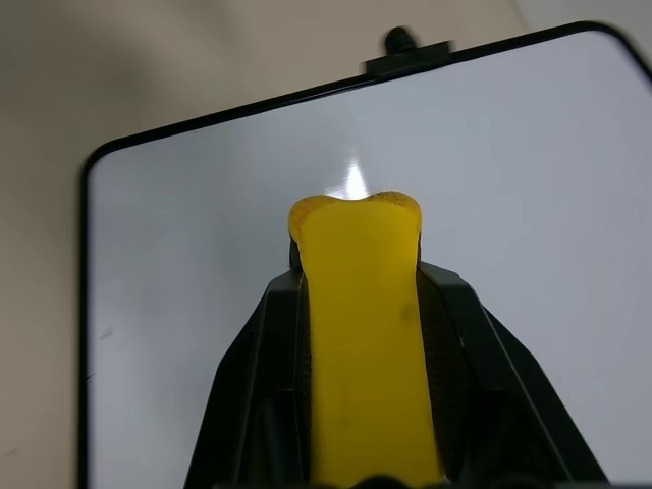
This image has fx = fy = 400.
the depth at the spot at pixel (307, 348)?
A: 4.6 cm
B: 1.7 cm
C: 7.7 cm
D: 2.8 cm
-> C: 7.7 cm
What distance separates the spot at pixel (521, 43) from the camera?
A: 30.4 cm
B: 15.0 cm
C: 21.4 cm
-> B: 15.0 cm
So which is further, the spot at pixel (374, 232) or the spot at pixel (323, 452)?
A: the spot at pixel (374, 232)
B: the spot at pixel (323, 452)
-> A: the spot at pixel (374, 232)
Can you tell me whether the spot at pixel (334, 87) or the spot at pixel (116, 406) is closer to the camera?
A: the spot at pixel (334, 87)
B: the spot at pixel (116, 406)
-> B: the spot at pixel (116, 406)
